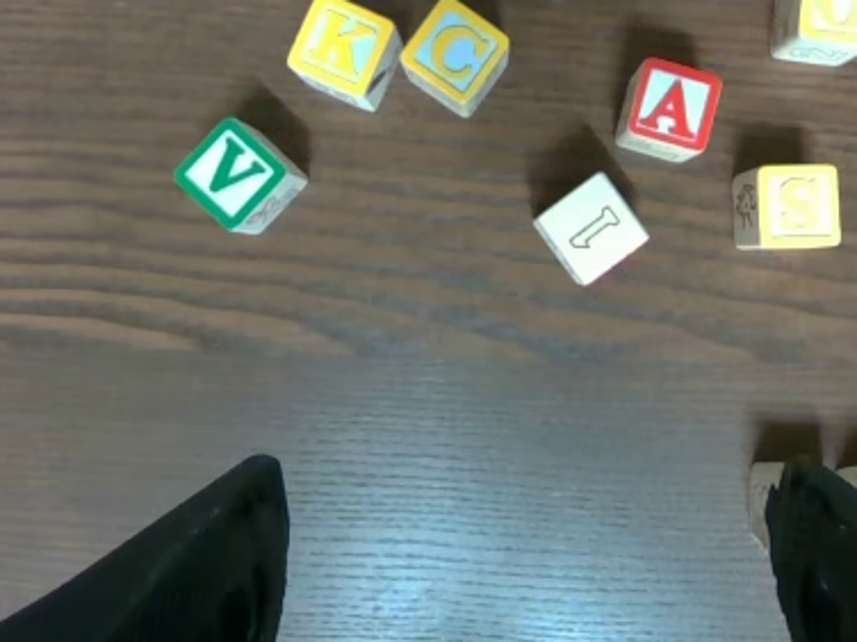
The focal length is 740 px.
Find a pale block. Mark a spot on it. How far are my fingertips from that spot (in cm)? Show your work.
Where the fingertips would meet: pixel (515, 499), depth ≈ 9.5 cm
Pale block: pixel (591, 228), depth ≈ 26.5 cm
Ahead = object depth - fingertip depth = 26.5 - 9.5 = 17.0 cm
Right of the fingertips ≈ 2.5 cm
Down from the fingertips ≈ -3.7 cm
Total distance = √(ahead² + right² + down²) = √(17.0² + 2.5² + (-3.7)²) = 17.6 cm
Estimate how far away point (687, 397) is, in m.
0.295
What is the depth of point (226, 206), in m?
0.261
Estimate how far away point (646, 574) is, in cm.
29.3
